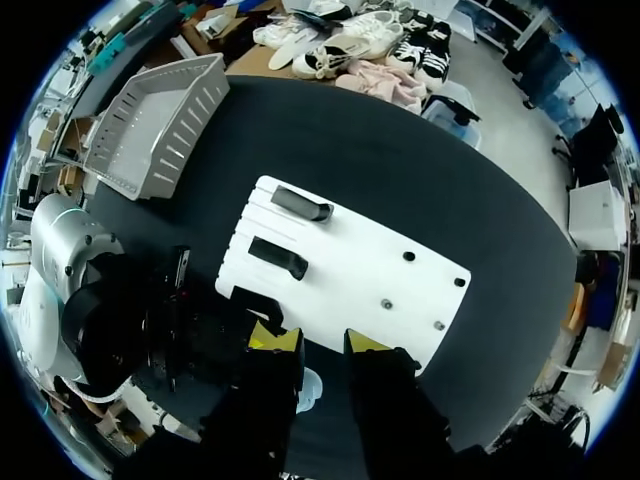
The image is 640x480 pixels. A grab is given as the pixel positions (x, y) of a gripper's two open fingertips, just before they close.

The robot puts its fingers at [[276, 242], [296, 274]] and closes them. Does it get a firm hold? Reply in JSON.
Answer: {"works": false, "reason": "too_narrow"}

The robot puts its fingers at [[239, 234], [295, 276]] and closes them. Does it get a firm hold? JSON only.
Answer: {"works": false, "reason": "finger_hits_object"}

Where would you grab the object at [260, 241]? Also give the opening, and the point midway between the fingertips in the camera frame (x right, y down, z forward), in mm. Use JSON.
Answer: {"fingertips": [[274, 273], [289, 238]], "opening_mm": 42, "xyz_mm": [-47, 6, 230]}

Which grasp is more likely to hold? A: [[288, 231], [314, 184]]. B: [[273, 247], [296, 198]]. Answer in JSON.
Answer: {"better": "A", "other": "finger_hits_object"}

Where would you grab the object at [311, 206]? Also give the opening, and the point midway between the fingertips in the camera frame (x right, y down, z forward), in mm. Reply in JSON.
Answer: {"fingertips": [[295, 225], [311, 191]], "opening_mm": 42, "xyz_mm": [-23, -48, 229]}

